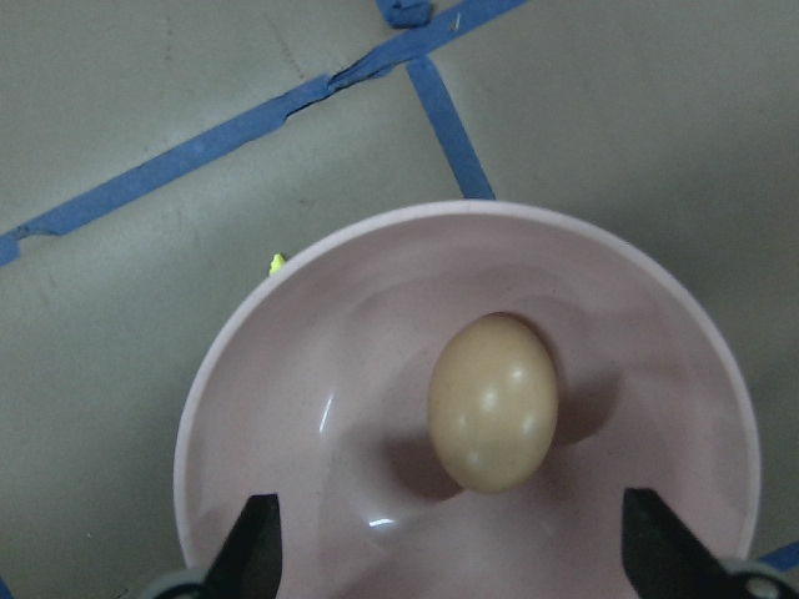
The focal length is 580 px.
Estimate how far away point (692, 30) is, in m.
0.192
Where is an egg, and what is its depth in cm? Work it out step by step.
Pixel: (493, 402)
Edges: (493, 313), (493, 493)
Size in the image = 493 - 313 = 180 px
Actual size ≈ 5.6 cm
Depth = focal length * actual size / size in the image = 580 * 5.6 / 180 = 18.0 cm
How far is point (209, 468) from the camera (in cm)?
16.1
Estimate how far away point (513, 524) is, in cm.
20.1
